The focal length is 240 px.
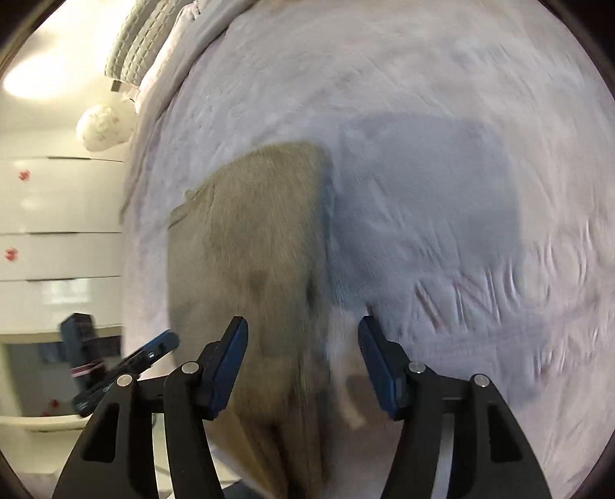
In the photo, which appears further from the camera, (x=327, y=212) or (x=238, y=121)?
(x=238, y=121)

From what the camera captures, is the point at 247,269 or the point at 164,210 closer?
the point at 247,269

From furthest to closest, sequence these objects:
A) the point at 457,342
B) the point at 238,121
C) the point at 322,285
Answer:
1. the point at 238,121
2. the point at 322,285
3. the point at 457,342

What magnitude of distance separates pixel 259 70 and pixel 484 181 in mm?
228

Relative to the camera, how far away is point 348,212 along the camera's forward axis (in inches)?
4.84

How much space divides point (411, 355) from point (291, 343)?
6.7 cm

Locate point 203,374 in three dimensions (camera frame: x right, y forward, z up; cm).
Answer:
(-3.8, 7.7, -4.4)

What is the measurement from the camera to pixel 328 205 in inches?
5.08

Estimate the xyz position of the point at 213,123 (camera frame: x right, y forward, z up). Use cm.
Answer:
(-11.1, 24.3, 16.9)

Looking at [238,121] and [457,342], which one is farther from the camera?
[238,121]

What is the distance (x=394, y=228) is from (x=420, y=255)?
1.9cm

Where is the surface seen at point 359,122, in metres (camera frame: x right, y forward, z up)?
(0.032, 0.115, 0.077)

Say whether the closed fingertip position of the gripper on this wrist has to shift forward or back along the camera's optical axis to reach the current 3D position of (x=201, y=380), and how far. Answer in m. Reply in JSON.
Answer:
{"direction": "back", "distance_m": 0.055}

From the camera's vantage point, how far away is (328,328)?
4.98 inches

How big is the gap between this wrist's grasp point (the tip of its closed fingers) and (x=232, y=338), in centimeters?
4.3

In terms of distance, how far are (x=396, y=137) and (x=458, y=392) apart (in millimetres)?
120

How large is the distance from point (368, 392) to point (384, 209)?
0.321ft

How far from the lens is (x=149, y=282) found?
16.04 inches

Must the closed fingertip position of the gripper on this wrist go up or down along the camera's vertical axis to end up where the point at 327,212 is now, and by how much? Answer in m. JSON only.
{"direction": "up", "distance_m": 0.063}

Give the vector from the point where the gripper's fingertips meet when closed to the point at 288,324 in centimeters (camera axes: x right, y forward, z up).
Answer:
(-0.9, 0.2, -0.1)

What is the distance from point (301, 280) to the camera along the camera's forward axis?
129mm

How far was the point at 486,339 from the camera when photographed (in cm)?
8.0

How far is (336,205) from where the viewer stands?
12.7 cm

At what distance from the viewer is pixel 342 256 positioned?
12.5 cm

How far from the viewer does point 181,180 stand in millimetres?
296

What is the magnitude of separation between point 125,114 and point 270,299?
7.268ft

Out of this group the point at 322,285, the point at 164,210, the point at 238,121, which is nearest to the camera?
the point at 322,285
